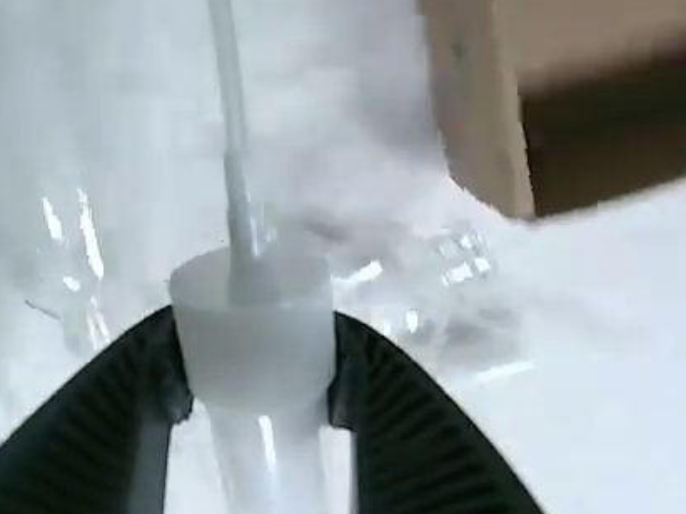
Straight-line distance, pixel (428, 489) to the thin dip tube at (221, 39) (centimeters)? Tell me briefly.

Straight line: 16.8 cm.

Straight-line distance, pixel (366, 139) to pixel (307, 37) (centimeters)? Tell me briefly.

Straight line: 3.7 cm.

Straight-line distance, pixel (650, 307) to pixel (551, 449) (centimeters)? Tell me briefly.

Straight line: 6.5 cm.

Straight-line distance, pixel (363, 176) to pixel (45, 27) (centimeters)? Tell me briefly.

Straight line: 10.7 cm.

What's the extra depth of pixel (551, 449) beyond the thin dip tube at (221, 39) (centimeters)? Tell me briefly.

7.0 cm more distance.

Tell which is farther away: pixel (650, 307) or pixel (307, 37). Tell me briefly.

It's pixel (650, 307).

